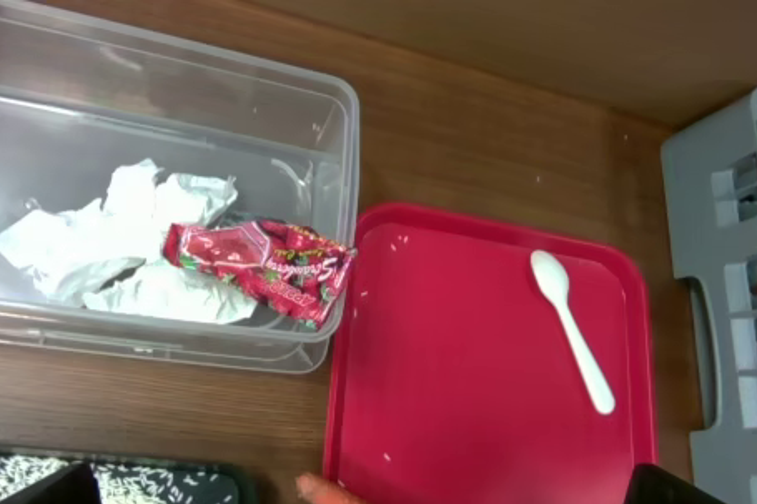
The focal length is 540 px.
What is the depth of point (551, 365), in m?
0.478
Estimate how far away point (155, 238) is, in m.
0.364
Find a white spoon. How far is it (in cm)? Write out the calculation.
Pixel: (553, 280)
Opposite edges: (540, 252), (612, 409)
Size in the image = √((612 - 540)² + (409 - 252)²) = 173 px
Actual size ≈ 15.4 cm
Distance = focal length × actual size / size in the image = 540 × 15.4 / 173 = 48.1 cm
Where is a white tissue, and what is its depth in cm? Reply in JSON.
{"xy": [168, 291], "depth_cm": 38.0}
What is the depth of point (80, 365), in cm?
37.7
